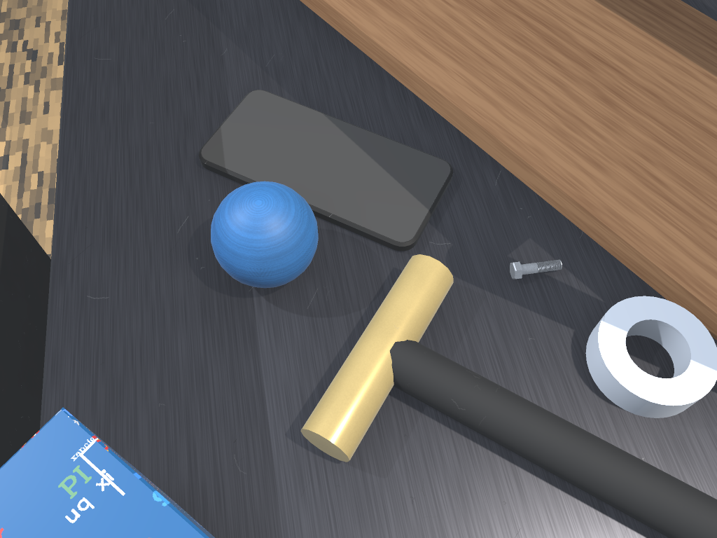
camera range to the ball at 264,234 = 308 mm
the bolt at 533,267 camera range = 352 mm
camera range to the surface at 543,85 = 414 mm
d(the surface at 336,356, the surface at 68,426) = 165 mm
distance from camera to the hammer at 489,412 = 292 mm
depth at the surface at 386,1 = 457 mm
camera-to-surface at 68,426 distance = 184 mm
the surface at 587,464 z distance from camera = 280 mm
